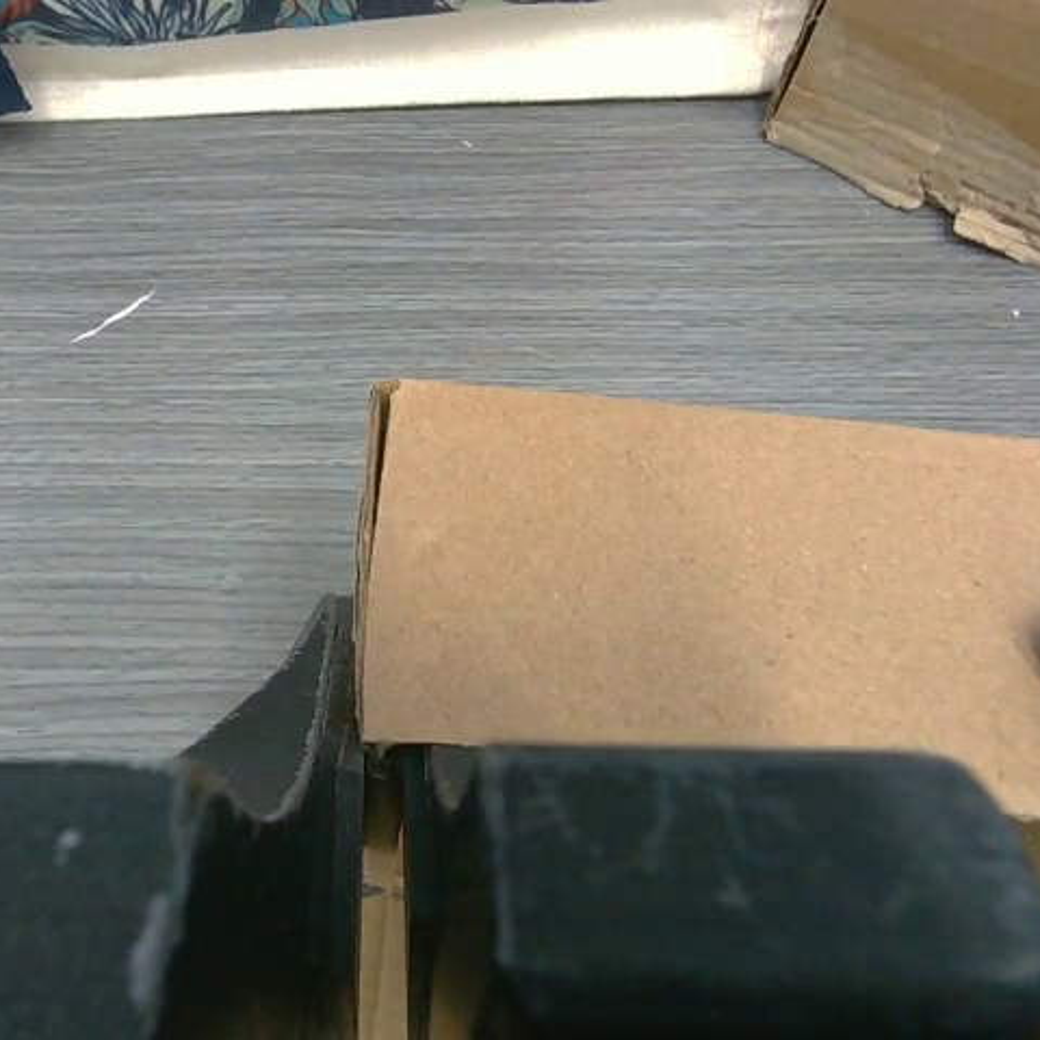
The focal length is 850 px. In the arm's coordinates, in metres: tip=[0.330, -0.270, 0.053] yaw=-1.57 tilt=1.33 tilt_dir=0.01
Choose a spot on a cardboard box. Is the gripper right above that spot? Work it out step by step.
Cardboard box: at (945, 102)
Spot straight below the gripper: (381, 628)
Error right in the image ≈ 0.138 m
Error up in the image ≈ 0.135 m
Image right, in the arm's axes = (cos(yaw), sin(yaw)) = (cos(-1.57), sin(-1.57)) = (0.001, -1.000)
Image up, in the arm's axes = (-sin(yaw), cos(yaw)) = (1.000, 0.001)
Move = error right × image right + error up × image up = 0.138 × (0.001, -1.000) + 0.135 × (1.000, 0.001) = (0.135, -0.138) m
Goal = tip + move = (0.330, -0.270) + (0.135, -0.138) = (0.465, -0.408) m
Length of the move = √(0.135² + (-0.138)²) = 0.193 m
Lined up (within 0.02 m)? 0.193 ≥ 0.02, so no
